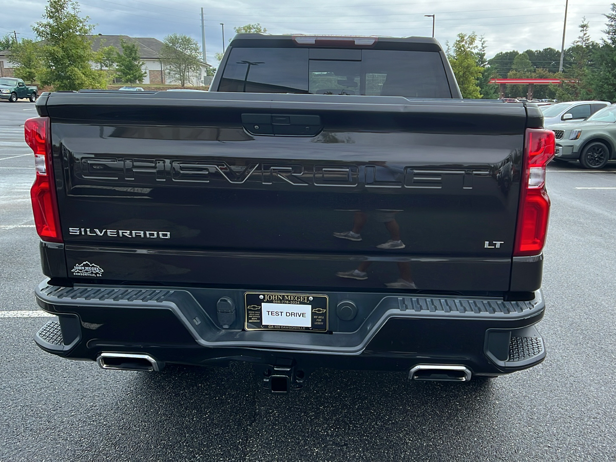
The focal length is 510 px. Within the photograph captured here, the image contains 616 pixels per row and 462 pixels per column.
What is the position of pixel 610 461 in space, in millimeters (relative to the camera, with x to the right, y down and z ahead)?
(1519, 1158, 2493)

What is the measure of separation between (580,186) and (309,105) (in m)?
10.8

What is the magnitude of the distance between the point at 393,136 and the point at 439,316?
798 millimetres

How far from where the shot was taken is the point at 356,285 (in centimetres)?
232

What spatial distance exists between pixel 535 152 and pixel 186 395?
2.39 meters

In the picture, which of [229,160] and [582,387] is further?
[582,387]

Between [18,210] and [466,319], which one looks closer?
[466,319]

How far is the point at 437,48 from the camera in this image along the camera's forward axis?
3.94m

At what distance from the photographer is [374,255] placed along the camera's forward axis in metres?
2.28

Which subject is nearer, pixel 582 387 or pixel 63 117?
pixel 63 117

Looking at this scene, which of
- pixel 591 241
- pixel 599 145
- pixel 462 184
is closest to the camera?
pixel 462 184

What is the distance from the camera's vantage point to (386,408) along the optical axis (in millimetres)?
2994

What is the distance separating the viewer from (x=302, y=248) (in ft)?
7.59

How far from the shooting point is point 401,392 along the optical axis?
3.15m

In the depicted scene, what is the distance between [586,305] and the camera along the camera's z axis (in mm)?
4507

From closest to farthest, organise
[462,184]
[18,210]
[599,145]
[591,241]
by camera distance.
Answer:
[462,184] < [591,241] < [18,210] < [599,145]

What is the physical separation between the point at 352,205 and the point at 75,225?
1.26 meters

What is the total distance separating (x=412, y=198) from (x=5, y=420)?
8.25ft

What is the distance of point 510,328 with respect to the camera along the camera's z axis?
219 cm

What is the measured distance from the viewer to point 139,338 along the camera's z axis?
7.99 feet

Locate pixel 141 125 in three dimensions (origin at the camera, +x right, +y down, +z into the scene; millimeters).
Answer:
(-714, -455, 2266)

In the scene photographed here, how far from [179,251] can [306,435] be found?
1209 millimetres

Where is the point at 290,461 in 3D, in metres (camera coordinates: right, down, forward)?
(-0.09, 1.14, 2.55)
